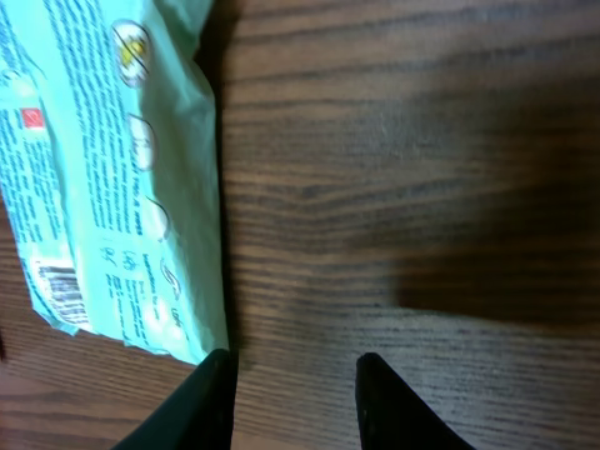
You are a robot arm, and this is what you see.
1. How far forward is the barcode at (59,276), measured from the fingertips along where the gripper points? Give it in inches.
1.5 in
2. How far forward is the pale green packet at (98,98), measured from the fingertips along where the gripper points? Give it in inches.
1.2 in
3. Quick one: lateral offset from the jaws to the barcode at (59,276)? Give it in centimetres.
left 7.7 cm
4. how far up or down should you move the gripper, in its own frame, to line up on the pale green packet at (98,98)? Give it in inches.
up 2.3 in
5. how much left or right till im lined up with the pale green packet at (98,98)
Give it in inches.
left 1.9 in
